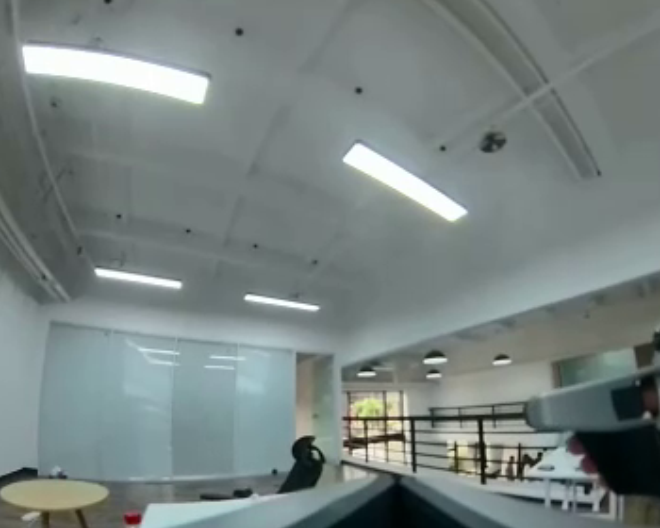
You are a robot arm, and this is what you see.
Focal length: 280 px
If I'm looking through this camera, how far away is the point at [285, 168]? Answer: roughly 308.4 cm
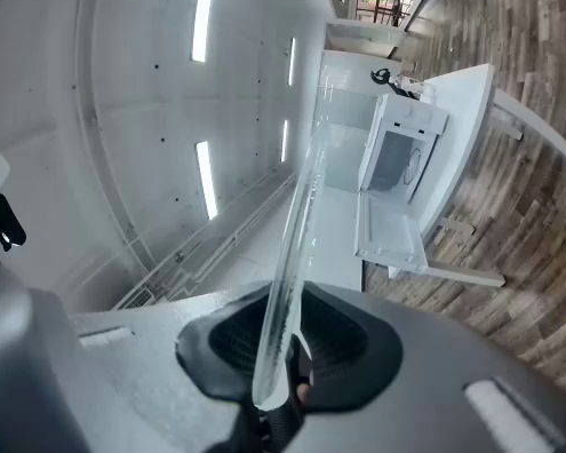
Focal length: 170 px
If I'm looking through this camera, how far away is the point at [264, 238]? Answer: roughly 375.7 cm
